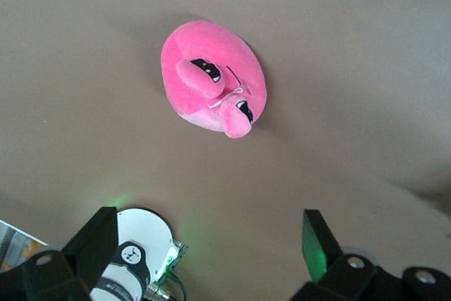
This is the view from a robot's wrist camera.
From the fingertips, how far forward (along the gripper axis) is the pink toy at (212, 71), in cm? Approximately 22.9 cm.
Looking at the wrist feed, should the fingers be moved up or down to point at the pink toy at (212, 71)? Needs to go up.
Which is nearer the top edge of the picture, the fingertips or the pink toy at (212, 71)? The pink toy at (212, 71) is nearer the top of the picture than the fingertips.
